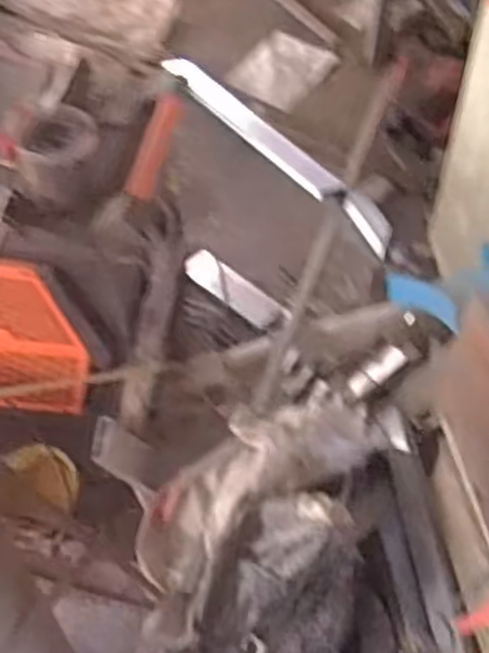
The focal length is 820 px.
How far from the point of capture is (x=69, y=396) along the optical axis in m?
1.587

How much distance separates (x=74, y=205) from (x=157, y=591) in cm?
64.2

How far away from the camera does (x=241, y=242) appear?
2181 mm

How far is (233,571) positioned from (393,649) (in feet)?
1.122

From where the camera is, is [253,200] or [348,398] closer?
[348,398]

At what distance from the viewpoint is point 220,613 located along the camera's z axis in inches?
51.61

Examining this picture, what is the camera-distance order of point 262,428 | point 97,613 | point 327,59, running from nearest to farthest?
point 262,428
point 97,613
point 327,59

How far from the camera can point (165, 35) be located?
2.751m

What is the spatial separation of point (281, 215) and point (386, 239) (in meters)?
0.297

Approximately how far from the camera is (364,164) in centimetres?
234.4

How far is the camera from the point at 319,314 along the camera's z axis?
204.6 centimetres

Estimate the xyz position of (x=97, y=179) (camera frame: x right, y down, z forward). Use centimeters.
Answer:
(-21.9, -22.3, 127.4)

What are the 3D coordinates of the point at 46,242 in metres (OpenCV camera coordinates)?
(-0.283, -0.121, 1.227)

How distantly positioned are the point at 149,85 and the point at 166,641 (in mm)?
926

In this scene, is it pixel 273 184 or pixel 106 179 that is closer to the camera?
pixel 106 179

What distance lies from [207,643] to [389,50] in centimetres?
186.8

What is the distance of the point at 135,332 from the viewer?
1.411 meters

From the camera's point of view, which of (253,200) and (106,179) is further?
(253,200)

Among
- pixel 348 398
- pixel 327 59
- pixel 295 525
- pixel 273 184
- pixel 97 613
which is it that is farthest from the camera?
pixel 327 59

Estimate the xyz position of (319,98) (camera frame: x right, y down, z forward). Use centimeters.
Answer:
(23.2, -69.0, 247.5)

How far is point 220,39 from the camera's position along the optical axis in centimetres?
276.3

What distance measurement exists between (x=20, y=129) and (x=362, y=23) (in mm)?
1747

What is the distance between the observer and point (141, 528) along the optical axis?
60.67 inches
